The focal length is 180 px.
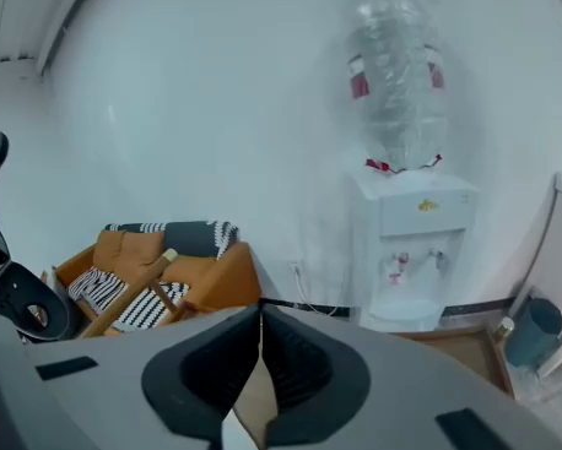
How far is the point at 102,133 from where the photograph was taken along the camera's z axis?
903mm

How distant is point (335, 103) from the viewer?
1.853 feet

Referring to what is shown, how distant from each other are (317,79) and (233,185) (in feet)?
1.838

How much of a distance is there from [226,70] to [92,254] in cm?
191.5

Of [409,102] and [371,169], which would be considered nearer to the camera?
[409,102]

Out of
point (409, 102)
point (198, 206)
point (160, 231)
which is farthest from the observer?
point (160, 231)

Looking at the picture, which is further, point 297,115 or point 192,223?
point 192,223

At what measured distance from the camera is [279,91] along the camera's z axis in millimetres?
591

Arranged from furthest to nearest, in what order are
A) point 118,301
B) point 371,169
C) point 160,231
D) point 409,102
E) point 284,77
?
1. point 160,231
2. point 284,77
3. point 371,169
4. point 409,102
5. point 118,301

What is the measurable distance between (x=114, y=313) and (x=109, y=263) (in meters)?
1.333

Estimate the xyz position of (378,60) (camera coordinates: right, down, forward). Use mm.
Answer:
(228, -360, 307)

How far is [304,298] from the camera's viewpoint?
102.3cm

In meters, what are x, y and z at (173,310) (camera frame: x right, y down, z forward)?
(-0.253, 0.211, 0.382)

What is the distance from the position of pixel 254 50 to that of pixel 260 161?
0.444m

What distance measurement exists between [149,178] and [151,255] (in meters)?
0.485

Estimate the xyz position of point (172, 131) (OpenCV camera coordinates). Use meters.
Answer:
(-0.545, -0.474, 0.778)

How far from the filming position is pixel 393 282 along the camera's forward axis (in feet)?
1.699

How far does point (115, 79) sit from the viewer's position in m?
0.695

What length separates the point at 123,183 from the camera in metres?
1.056

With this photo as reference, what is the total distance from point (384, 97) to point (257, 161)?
525 mm

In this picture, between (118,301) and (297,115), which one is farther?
(297,115)

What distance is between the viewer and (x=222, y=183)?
2.752ft

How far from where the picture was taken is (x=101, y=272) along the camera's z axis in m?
1.063
